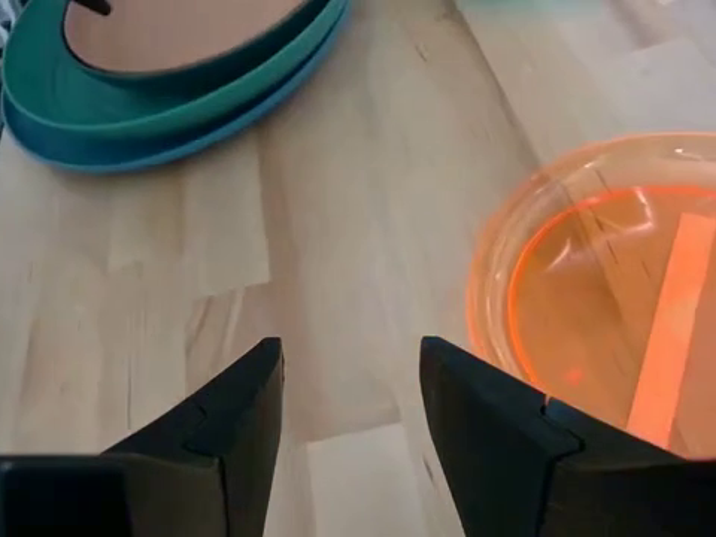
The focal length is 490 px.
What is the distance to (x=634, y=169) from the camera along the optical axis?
0.748 ft

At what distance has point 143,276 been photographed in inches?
9.66

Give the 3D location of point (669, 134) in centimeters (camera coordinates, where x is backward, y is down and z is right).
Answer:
(-23.3, -6.1, 14.1)

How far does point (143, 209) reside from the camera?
0.270m

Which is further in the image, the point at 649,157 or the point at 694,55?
the point at 694,55

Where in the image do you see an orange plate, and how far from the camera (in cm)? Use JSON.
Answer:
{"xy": [585, 328], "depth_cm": 19.6}

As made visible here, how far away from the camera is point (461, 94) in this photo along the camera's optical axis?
0.270m

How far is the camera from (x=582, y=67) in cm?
26.4

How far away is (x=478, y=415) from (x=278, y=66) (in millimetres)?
232

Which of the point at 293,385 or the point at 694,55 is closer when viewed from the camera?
the point at 293,385

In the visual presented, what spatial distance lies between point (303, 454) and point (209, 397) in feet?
0.419

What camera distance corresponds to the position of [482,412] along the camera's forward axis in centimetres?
7.9

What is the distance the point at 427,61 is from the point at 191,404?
0.878 ft

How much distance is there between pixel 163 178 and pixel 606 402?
0.249 metres

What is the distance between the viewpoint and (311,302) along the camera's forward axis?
0.725 ft

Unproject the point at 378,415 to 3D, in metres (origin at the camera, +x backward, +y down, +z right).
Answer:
(-0.191, 0.058, 0.007)

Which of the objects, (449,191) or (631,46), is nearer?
(449,191)

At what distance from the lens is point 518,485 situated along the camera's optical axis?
70 millimetres
